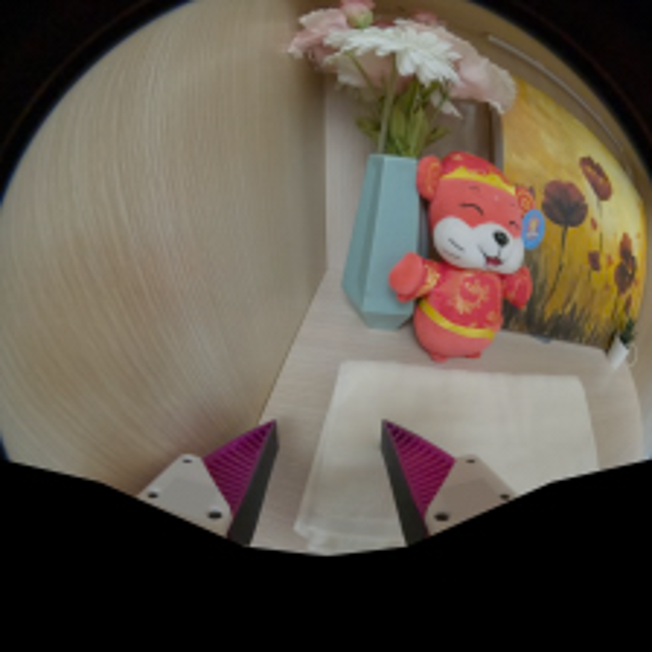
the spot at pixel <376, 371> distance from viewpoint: 26.2 centimeters
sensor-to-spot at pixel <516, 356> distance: 26.4 centimeters
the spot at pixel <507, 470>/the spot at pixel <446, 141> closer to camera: the spot at pixel <507, 470>
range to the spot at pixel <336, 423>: 21.8 centimeters
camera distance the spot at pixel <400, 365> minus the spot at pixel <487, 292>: 5.6 centimeters
